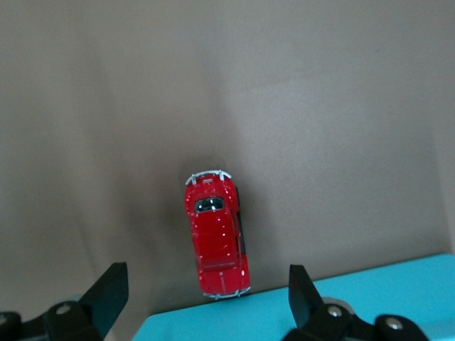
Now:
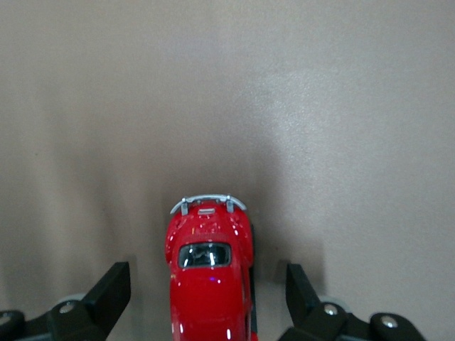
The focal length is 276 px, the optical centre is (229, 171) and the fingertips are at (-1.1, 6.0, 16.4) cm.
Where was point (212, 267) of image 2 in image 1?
[213, 210]
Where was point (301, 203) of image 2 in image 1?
[265, 171]
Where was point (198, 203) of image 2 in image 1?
[202, 177]
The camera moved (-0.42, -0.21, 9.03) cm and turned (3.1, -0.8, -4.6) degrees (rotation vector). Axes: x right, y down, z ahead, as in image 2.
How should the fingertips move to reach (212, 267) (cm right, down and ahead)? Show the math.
In image 1: (213, 210)
Lens distortion: small
Without the rotation = (213, 210) rotated by (-3.1, 0.8, 4.6) degrees = (213, 224)
Parallax in y = 224 − 267 = -43 px
Pixels from centre = 224 − 171 = 53 px
Depth = (focal length × move down − pixels from centre × move ahead) ÷ parallax = (276 × (-0.21) − 53 × 9.03) ÷ (-43) = (-57.96 − 478.59) ÷ (-43) = -536.55 ÷ (-43) = 12.5 cm
Right of the camera = (x − centre x) × depth ÷ focal length = (212 − 229) × 12.5 ÷ 276 = -0.8 cm
Down from the camera = (y − centre y) × depth ÷ focal length = (267 − 171) × 12.5 ÷ 276 = 4.3 cm
Offset = (right, down, depth) − fingertips = (-0.8, 4.3, 12.5) − (-1.1, 6.0, 16.4) = (0.3, -1.7, -3.9) cm
If I closed now, would that point be between the fingertips? no
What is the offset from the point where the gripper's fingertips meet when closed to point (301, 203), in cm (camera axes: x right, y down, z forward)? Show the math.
In image 1: (265, 171)
Lens distortion: small
Without the rotation = (265, 171) rotated by (-3.1, 0.8, 4.6) degrees = (268, 189)
Parallax in x = 268 − 301 = -33 px
Pixels from centre = 268 − 229 = 39 px
Depth = (focal length × move right − pixels from centre × move ahead) ÷ parallax = (276 × (-0.42) − 39 × 9.03) ÷ (-33) = (-115.92 − 352.17) ÷ (-33) = -468.09 ÷ (-33) = 14.2 cm
Right of the camera = (x − centre x) × depth ÷ focal length = (301 − 229) × 14.2 ÷ 276 = 3.7 cm
Down from the camera = (y − centre y) × depth ÷ focal length = (203 − 171) × 14.2 ÷ 276 = 1.6 cm
Offset = (right, down, depth) − fingertips = (3.7, 1.6, 14.2) − (-1.1, 6.0, 16.4) = (4.8, -4.4, -2.2) cm
If I closed now, would that point be between the fingertips? no
